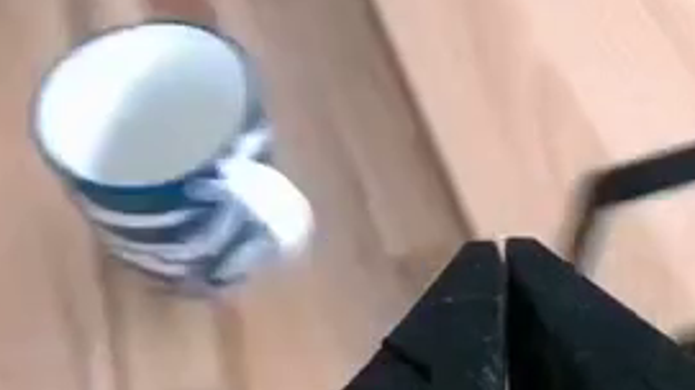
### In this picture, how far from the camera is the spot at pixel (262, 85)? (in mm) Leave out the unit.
463

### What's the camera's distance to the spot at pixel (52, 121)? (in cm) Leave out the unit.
32

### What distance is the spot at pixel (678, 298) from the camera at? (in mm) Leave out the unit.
326

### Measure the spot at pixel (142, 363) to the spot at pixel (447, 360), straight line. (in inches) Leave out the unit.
13

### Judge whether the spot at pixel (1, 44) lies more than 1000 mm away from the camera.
no

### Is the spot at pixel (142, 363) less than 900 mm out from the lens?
yes

